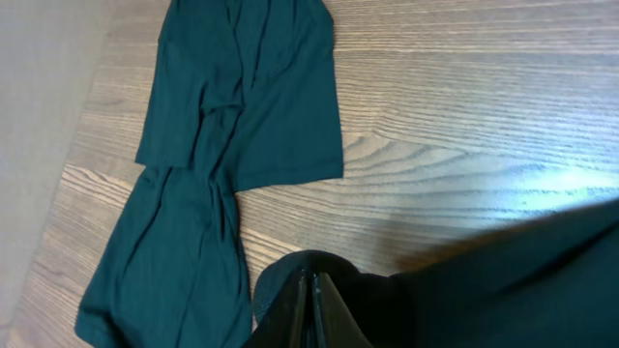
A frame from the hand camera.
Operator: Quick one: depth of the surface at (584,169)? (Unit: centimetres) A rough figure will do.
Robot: About 23 centimetres.
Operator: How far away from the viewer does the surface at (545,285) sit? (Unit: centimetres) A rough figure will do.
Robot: Close to 22 centimetres.
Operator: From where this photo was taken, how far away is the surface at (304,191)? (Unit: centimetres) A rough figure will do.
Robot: I'd estimate 32 centimetres.
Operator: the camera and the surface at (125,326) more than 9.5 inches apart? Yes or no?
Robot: Yes
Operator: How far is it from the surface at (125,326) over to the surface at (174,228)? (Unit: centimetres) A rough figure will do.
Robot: It's about 14 centimetres.
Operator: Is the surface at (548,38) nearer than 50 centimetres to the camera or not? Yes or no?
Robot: Yes
